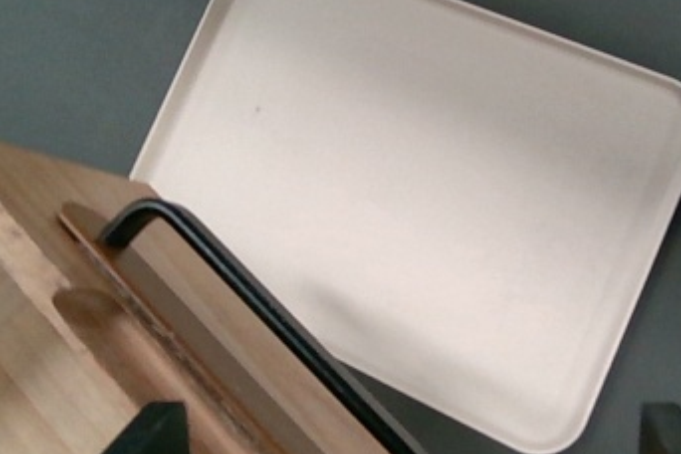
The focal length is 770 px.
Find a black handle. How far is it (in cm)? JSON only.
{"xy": [122, 227], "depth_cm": 29.5}
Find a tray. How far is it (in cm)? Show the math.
Position in the image: (451, 182)
Edges: (173, 90), (642, 284)
Size in the image = √((642 − 173)² + (284 − 90)²) = 508 px
Physical size ≈ 38.4 cm
Depth = focal length × physical size / size in the image = 770 × 38.4 / 508 = 58.2 cm
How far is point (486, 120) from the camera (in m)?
0.555
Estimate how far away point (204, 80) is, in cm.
60.3
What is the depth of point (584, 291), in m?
0.523
